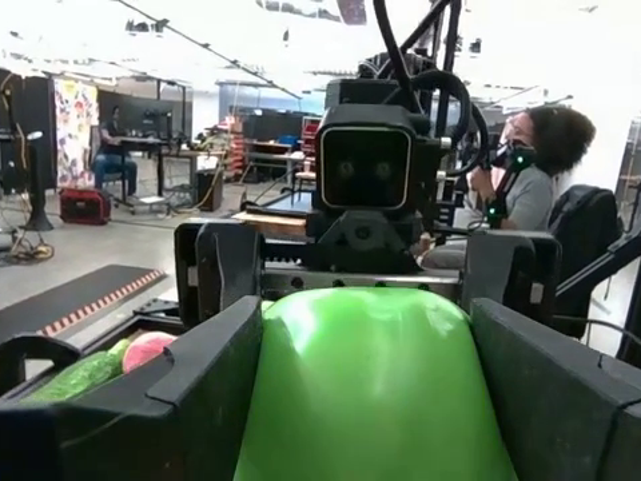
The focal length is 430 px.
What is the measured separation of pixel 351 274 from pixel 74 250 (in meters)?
4.218

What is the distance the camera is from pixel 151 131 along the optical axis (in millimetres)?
5362

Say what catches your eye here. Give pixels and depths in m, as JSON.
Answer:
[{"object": "green apple", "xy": [373, 389], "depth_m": 0.086}]

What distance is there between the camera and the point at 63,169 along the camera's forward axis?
16.353ft

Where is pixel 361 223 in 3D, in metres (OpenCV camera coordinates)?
(0.018, -0.007, 0.192)

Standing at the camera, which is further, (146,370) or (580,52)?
(580,52)

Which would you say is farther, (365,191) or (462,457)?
(365,191)

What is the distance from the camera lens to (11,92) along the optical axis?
366.2 centimetres

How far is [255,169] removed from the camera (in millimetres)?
5569

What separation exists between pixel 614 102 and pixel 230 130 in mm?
4420

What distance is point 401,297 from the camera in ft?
0.336

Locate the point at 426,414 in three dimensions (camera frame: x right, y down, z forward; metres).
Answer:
(0.021, 0.034, 0.084)

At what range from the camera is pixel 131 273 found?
3.380 metres

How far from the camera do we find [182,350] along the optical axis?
0.074m

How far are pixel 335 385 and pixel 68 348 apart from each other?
54.6 centimetres

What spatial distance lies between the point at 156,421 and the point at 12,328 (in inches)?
114.26

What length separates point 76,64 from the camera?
525.1cm

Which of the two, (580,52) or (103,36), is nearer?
(580,52)
